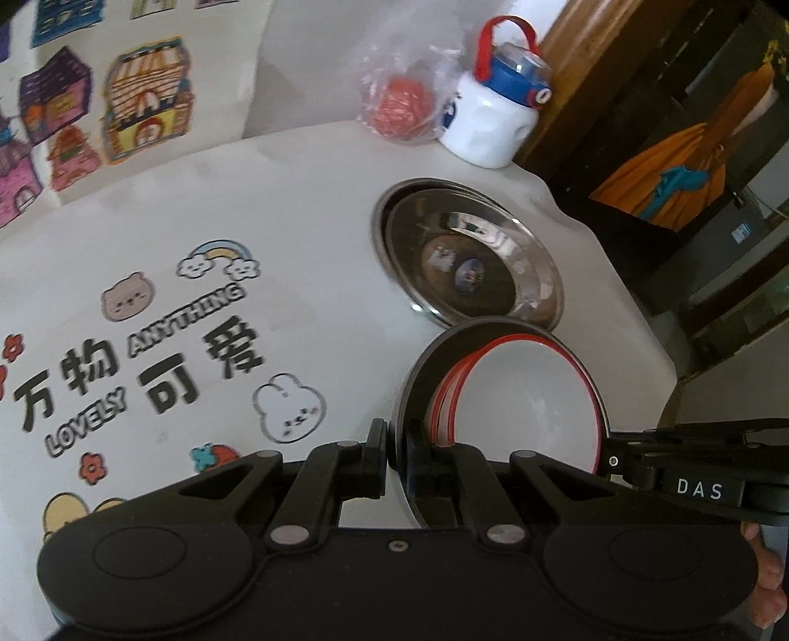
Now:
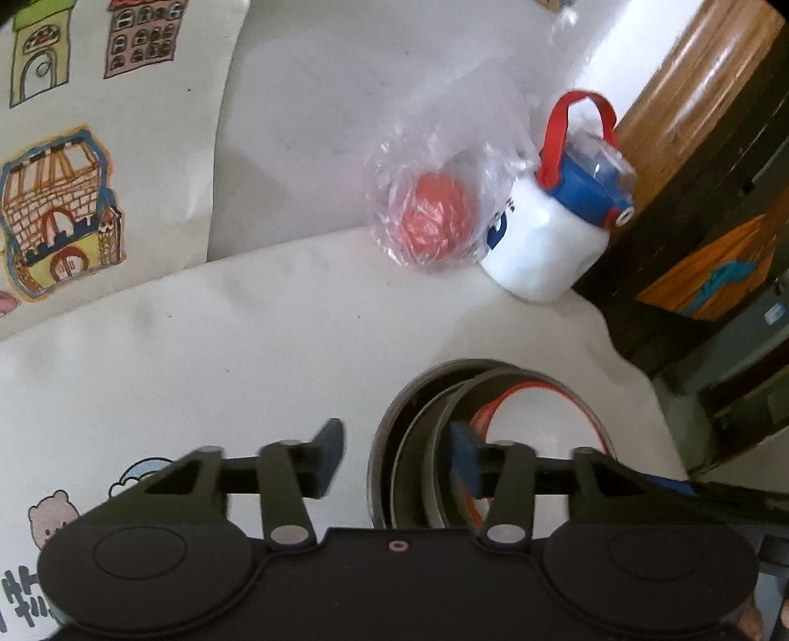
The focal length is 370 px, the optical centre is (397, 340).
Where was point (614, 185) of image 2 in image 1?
[532, 75]
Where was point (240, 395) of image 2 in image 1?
[278, 204]
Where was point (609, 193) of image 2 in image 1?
[529, 80]
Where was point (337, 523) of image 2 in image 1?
[351, 274]
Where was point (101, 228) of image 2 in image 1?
[178, 105]
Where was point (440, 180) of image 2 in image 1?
[405, 79]
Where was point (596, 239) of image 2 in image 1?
[525, 115]
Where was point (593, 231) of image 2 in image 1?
[521, 108]
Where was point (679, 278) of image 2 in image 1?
[629, 179]
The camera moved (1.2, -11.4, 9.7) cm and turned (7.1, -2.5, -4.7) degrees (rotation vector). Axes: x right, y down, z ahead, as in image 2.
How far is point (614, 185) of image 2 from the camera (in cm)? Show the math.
In image 1: (532, 75)
Lens distortion: too large to triangulate
Depth by eye: about 23.5 cm
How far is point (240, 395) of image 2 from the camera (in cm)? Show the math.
In image 1: (278, 204)
Lens distortion: too large to triangulate
Depth by eye: about 19.5 cm
